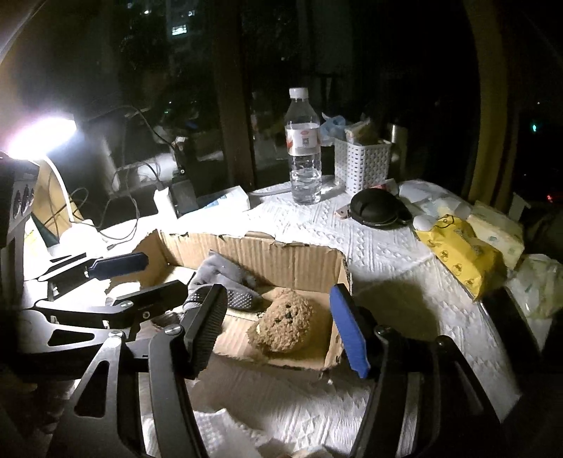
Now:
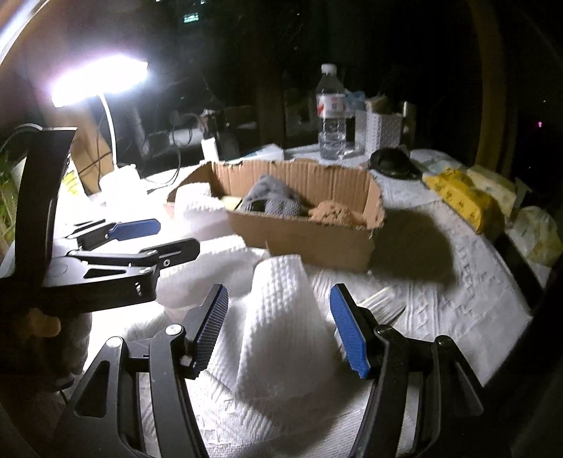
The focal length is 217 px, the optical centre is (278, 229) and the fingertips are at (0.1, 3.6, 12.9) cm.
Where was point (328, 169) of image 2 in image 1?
[286, 248]
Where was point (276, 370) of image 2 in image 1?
out of view
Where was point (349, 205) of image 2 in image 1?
[315, 290]
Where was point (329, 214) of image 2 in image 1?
[283, 316]
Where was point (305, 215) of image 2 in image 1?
[258, 308]
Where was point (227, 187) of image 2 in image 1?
[178, 257]
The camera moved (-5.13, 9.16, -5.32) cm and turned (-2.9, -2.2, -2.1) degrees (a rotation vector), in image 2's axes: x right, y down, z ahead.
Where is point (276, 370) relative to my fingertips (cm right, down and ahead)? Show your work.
Match in image 1: out of view, so can't triangulate
Depth by eye ~ 12.3 cm
Right of the camera ~ -0.1 cm
Down from the camera ~ 9.3 cm
From the fingertips = (right, down, depth) - fingertips = (-0.1, 9.3, 12.3) - (0.1, 3.6, 12.9) = (-0.2, 5.7, -0.6) cm
Between the fingers? no
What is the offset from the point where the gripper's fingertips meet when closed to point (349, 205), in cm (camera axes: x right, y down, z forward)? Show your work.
Match in image 1: (315, 290)
Lens distortion: small
Without the rotation = (315, 290) rotated by (2.9, 2.2, 2.1) degrees = (321, 280)
Disparity in y = 280 - 205 = 75 px
Pixels from centre = 280 - 229 = 51 px
Depth = (focal length * move down - pixels from centre * move ahead) / disparity = (217 * 9.16 - 51 * (-5.32)) / 75 = (1987.72 - (-271.32)) / 75 = 2259.04 / 75 = 30.1 cm
Right of the camera ~ 10.2 cm
Down from the camera ~ -3.5 cm
From the fingertips = (right, down, depth) - fingertips = (10.2, -3.5, 30.1) - (0.1, 3.6, 12.9) = (10.1, -7.1, 17.2) cm
Between the fingers? no
